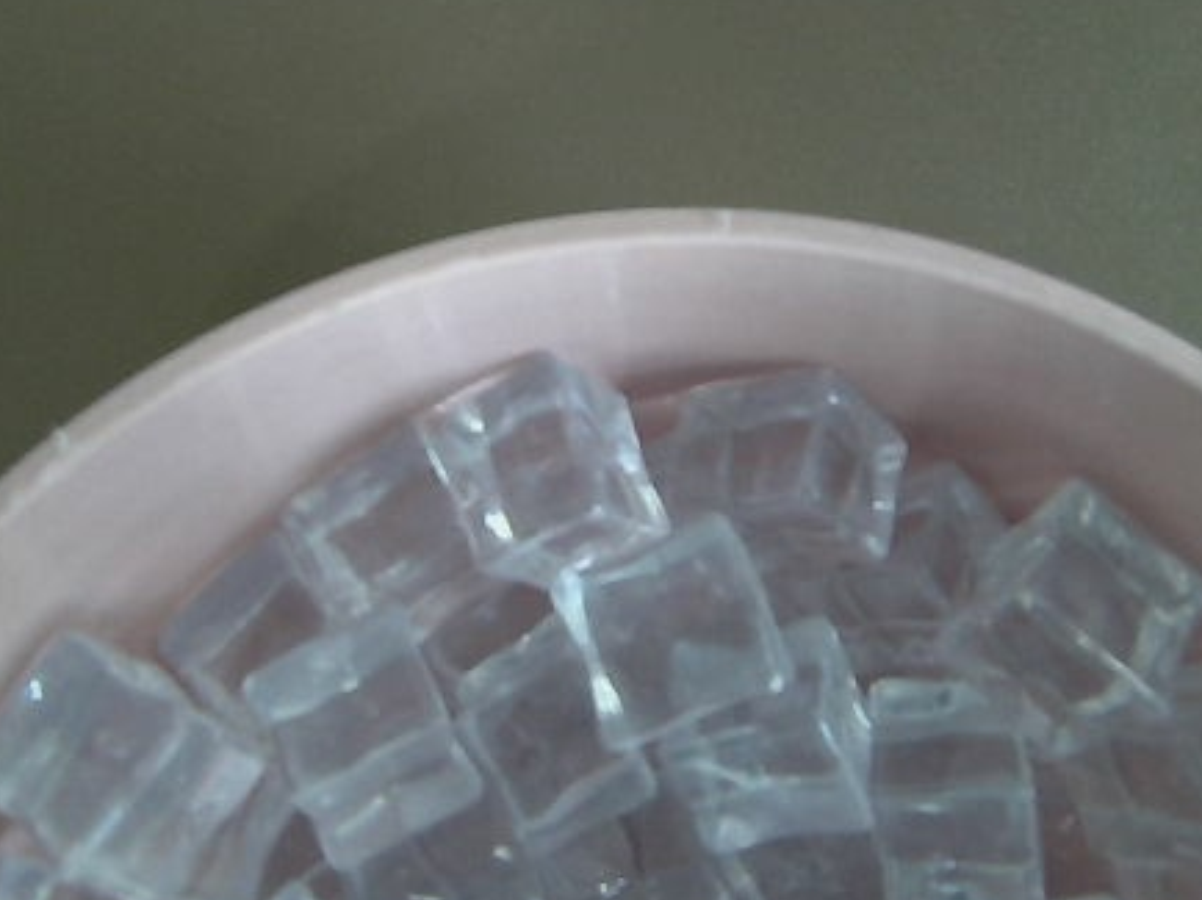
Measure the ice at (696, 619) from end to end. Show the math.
Real size ≈ 2.4 cm
Endpoints: (588, 661), (762, 594)
Size in pixels = sqrt((762 - 588)^2 + (661 - 594)^2) = 186 px
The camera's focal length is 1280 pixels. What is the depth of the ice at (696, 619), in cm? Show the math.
Depth = focal length * real size / size in pixels = 1280 * 2.4 / 186 = 16.5 cm
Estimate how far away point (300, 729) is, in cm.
16.9
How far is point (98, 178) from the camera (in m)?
0.23
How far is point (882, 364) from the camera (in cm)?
16.1
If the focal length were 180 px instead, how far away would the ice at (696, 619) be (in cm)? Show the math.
Depth = focal length * real size / size in pixels = 180 * 2.4 / 186 = 2.3 cm
